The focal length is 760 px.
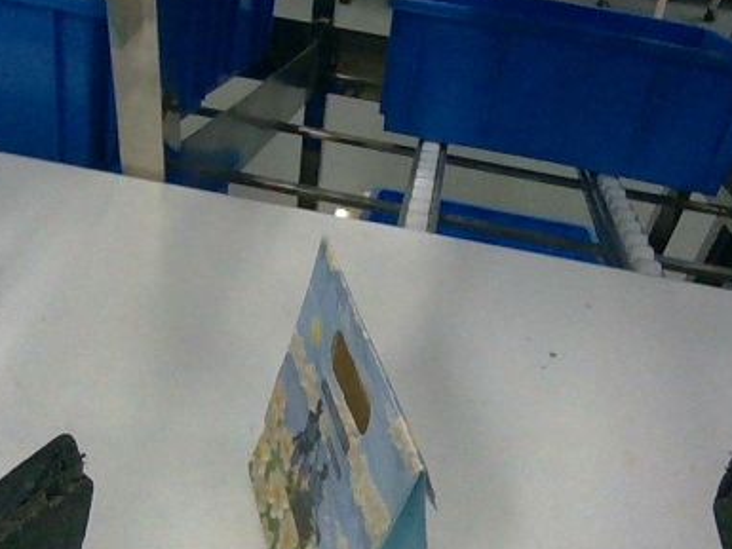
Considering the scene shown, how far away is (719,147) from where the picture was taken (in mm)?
969

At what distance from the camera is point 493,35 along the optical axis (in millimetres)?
932

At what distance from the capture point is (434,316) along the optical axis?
0.528m

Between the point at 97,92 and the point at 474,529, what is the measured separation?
49.9 cm

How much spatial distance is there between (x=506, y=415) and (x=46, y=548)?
1.307 feet

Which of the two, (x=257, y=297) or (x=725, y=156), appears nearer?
(x=257, y=297)

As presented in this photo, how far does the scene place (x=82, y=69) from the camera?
0.652 metres

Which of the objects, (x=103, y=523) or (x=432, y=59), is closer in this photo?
(x=103, y=523)

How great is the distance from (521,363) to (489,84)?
55.0cm

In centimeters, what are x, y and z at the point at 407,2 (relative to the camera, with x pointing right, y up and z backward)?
(4.9, 32.5, -92.0)

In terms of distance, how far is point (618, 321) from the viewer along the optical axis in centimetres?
54.6

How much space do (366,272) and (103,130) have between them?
30.6 centimetres

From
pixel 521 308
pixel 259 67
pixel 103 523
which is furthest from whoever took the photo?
pixel 259 67

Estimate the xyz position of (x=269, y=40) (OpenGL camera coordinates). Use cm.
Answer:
(-15.7, 37.6, -122.9)

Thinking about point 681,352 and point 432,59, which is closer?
point 681,352

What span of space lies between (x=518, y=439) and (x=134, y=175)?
1.219ft

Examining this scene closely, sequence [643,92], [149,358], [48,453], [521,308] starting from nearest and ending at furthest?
[48,453] < [149,358] < [521,308] < [643,92]

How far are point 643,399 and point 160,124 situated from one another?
40.0cm

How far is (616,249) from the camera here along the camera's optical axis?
81.9cm

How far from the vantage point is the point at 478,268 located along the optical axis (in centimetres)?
57.4

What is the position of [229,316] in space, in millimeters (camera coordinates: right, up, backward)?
(-91, -28, -502)

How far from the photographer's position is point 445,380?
18.86 inches

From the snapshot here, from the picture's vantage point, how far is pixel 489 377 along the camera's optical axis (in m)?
0.487
